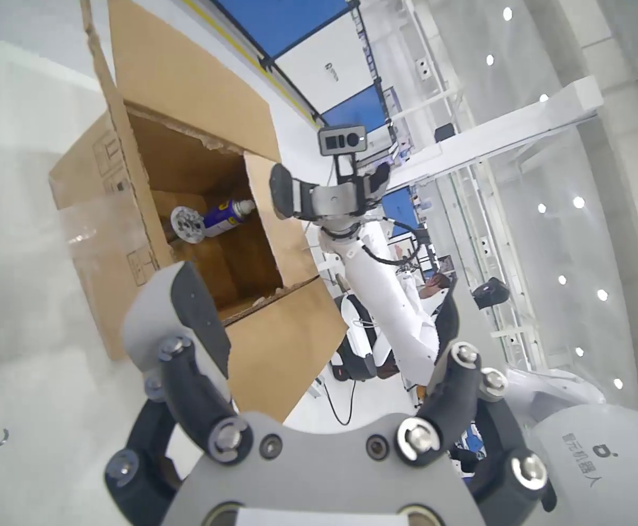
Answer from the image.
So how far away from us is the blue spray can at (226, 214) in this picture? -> 0.4 m
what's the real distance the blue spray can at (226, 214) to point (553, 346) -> 8.2 m
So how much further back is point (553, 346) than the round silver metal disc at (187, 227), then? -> 5.3 m
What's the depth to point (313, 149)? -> 3.6 m
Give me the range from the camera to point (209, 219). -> 0.4 m
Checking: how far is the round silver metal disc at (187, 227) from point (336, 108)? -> 4.2 m
